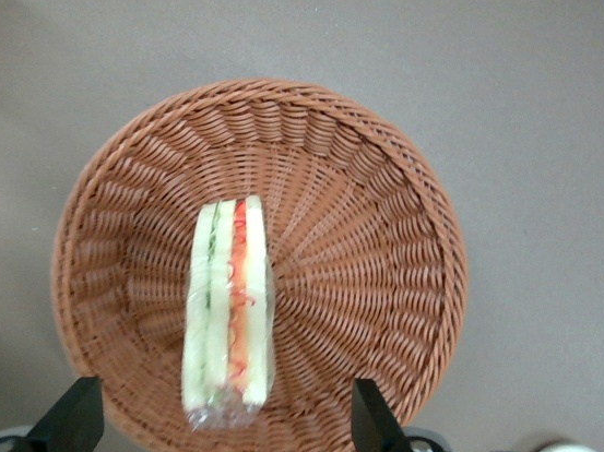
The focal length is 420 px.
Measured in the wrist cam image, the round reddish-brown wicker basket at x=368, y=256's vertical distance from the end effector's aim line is 1.9 cm up.
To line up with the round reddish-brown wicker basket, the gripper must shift right.
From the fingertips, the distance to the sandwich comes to 9.3 cm.
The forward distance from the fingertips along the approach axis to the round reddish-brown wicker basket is 17.2 cm.
